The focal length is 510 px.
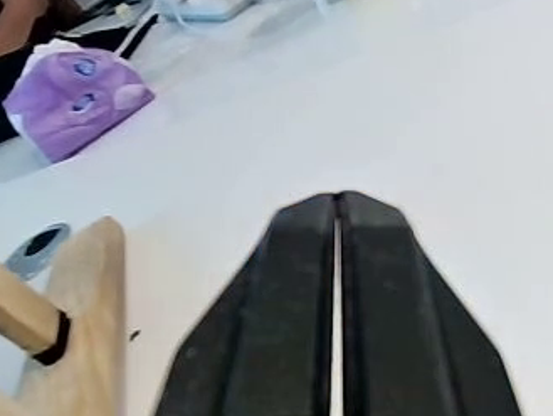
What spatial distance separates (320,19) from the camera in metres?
0.48

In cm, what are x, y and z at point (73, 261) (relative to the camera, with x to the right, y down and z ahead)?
(-11.5, 3.0, 30.4)

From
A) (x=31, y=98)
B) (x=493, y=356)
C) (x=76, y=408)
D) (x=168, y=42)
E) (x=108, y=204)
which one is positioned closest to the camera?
(x=493, y=356)

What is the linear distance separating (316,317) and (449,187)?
0.589ft

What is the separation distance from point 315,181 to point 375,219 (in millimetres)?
205

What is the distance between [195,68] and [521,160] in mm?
407

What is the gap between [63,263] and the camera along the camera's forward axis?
308mm

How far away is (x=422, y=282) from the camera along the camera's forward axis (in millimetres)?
70

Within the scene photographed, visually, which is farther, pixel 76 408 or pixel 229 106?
pixel 229 106

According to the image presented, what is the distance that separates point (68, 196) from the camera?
44.9 centimetres

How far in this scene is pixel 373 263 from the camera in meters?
0.07

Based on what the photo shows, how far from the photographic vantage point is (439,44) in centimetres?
32.9

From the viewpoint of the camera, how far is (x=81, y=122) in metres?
0.52

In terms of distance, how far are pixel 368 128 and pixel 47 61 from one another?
37.1 centimetres

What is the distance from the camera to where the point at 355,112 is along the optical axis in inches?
12.59

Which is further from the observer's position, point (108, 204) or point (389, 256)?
point (108, 204)

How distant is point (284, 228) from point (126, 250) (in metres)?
0.27

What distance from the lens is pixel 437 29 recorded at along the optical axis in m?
0.35

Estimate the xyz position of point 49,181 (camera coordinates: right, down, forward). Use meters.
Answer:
(-0.211, -0.026, 0.499)

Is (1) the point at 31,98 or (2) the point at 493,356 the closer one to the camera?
(2) the point at 493,356

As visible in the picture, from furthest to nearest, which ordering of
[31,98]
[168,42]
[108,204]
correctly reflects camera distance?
[168,42]
[31,98]
[108,204]

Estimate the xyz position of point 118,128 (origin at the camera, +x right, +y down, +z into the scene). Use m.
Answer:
(-0.157, -0.080, 0.524)

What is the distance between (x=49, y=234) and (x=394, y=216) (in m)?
0.36
